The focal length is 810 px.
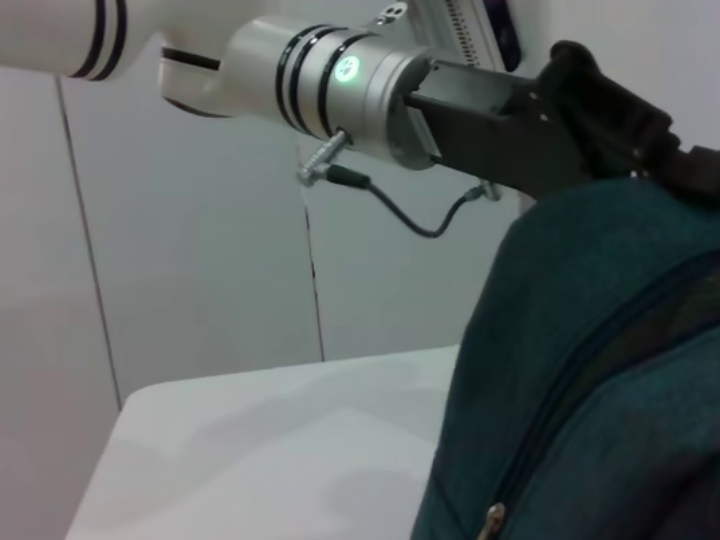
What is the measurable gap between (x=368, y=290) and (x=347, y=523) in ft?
3.739

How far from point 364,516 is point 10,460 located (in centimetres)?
142.9

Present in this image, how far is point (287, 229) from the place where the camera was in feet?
5.153

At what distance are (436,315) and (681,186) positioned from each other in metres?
1.342

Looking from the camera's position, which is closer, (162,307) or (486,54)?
(486,54)

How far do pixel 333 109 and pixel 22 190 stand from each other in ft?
4.187

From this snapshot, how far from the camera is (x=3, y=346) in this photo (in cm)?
160.9

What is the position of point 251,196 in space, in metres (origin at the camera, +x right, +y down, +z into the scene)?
(-0.207, -0.141, 1.551)

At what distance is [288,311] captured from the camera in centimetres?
162.5

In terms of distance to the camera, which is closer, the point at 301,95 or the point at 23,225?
the point at 301,95

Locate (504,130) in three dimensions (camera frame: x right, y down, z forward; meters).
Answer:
(0.061, -0.059, 0.340)

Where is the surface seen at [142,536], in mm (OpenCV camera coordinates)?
(-122, 150, 464)

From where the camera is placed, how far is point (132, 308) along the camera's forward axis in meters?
1.605

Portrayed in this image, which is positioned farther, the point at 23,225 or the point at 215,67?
the point at 23,225

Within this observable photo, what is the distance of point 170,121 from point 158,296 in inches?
13.51

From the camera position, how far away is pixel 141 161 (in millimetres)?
1523

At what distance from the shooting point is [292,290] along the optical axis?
1.610m

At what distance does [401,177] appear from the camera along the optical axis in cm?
150.1

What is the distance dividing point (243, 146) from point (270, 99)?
1.112 metres

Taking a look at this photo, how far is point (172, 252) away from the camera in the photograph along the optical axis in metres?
1.575

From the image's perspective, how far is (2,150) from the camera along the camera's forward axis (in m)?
1.500
